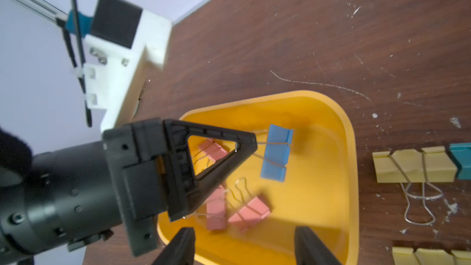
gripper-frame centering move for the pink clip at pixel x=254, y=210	0.02 metres right / 0.10 metres down
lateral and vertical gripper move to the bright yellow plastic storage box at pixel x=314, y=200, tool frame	0.09 metres right / 0.07 metres down
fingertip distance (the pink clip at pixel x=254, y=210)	0.15 metres
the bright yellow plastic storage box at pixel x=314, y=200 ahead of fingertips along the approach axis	0.09 metres
